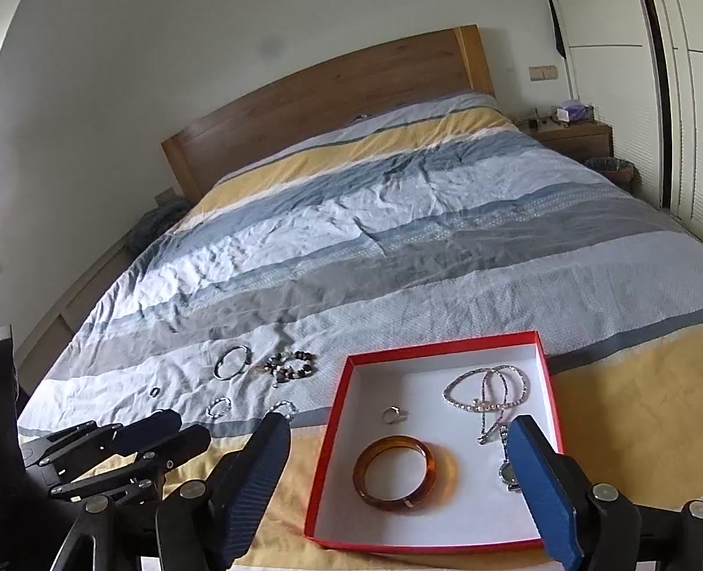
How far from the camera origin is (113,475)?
135 mm

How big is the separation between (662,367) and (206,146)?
2204 mm

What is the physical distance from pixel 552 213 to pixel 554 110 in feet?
5.179

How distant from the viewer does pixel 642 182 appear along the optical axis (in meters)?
1.174

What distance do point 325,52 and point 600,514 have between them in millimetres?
2040

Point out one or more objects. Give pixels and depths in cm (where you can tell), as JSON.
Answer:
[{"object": "nightstand", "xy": [571, 131], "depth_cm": 135.2}, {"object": "red box", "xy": [546, 388], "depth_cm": 27.6}, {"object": "silver necklace", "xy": [484, 391]}, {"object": "amber bangle", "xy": [404, 473]}, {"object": "small ring", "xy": [394, 414]}, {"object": "bead bracelet", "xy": [292, 365]}]

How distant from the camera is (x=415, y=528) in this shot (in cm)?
24.1

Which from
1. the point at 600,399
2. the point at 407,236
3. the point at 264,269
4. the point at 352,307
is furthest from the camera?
the point at 264,269

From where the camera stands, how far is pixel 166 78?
168.3 cm

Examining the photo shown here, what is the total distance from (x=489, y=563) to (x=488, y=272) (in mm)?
374

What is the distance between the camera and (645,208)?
48.4 cm

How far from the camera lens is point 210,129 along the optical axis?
1831 millimetres

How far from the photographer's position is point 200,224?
151.1 centimetres

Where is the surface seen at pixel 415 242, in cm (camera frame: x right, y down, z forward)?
(11.3, -7.7, 63.2)

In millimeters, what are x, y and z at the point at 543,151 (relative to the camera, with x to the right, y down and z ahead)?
(530, -401, 872)

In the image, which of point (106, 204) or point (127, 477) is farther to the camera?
point (106, 204)

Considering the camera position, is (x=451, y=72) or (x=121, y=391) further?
(x=451, y=72)

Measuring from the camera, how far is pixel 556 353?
32.3cm
